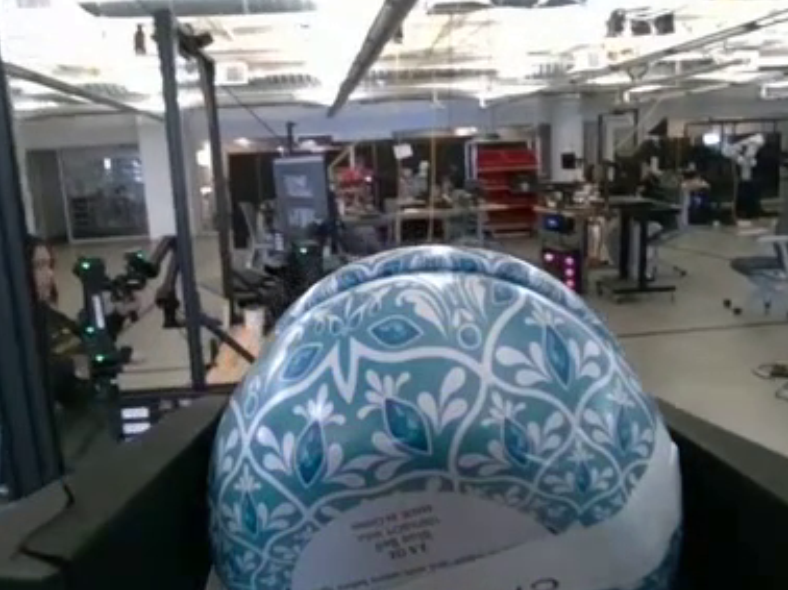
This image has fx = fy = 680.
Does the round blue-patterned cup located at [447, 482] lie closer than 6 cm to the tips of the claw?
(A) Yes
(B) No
(A)

